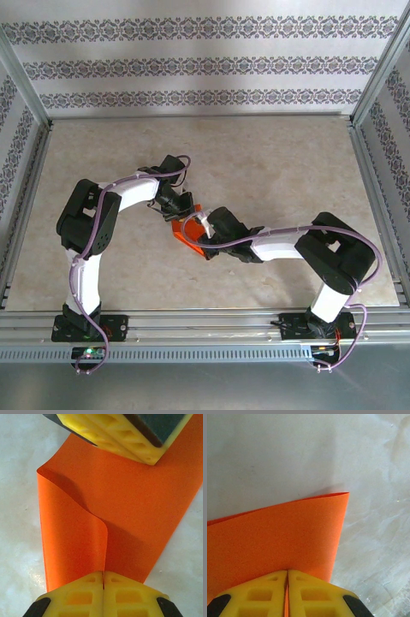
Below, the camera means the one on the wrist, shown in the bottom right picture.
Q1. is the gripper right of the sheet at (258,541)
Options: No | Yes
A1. Yes

